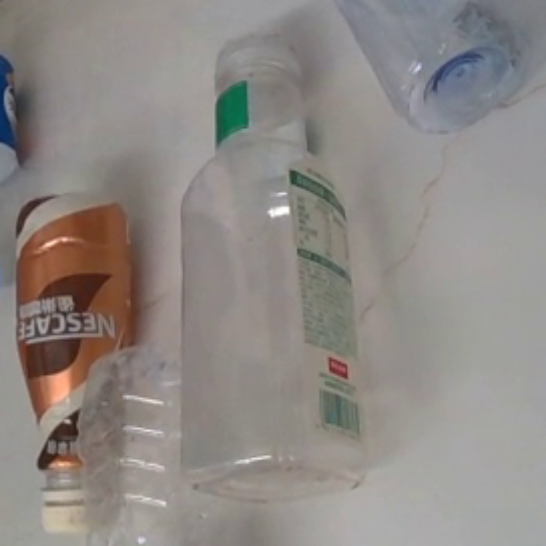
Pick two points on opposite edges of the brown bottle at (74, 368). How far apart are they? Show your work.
Physical size ≈ 16.3 cm
Endpoints: (74, 195), (74, 530)
Apparent size = 530 - 195 = 335 px
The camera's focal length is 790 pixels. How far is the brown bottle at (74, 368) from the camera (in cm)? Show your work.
Distance from the camera = focal length * physical size / apparent size = 790 * 16.3 / 335 = 38.4 cm
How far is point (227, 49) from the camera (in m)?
0.37
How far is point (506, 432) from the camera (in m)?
0.28
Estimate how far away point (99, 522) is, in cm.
31.1
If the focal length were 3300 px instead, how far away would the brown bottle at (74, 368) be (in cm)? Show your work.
Distance from the camera = focal length * physical size / apparent size = 3300 * 16.3 / 335 = 160.6 cm
